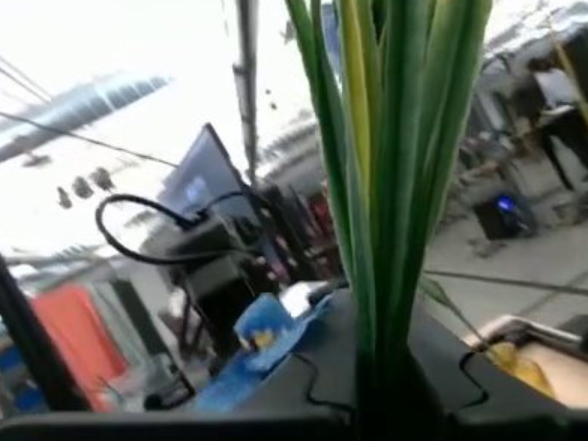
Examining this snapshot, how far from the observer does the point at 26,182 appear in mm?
4063

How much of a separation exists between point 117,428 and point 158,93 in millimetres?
4407

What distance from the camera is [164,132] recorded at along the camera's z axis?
14.676ft

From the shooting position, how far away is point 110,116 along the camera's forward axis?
13.339 feet

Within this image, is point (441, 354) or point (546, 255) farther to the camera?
point (546, 255)

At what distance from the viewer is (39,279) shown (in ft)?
14.481

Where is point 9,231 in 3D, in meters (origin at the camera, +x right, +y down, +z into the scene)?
(-2.420, 0.099, 4.250)

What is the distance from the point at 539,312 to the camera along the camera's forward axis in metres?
3.069

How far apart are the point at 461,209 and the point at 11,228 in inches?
178.38

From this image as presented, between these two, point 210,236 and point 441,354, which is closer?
point 441,354

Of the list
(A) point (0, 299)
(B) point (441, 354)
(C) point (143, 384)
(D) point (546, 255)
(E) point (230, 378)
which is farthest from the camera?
(D) point (546, 255)

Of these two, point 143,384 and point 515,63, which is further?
point 515,63

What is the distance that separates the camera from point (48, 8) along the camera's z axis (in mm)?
3339

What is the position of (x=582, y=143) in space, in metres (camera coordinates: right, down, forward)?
(2.777, -0.743, 4.484)

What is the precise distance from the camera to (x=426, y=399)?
64 millimetres

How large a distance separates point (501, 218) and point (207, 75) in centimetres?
332.4

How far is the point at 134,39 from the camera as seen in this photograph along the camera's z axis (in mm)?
3765

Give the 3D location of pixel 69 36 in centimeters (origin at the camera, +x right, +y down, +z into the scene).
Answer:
(-159.2, -130.8, 354.8)

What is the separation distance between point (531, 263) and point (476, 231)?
1.473 m

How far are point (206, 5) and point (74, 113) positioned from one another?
1331mm

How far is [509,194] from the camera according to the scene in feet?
16.407

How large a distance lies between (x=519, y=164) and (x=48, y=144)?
4384 millimetres

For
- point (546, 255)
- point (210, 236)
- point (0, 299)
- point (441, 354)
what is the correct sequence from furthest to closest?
point (546, 255) → point (0, 299) → point (210, 236) → point (441, 354)
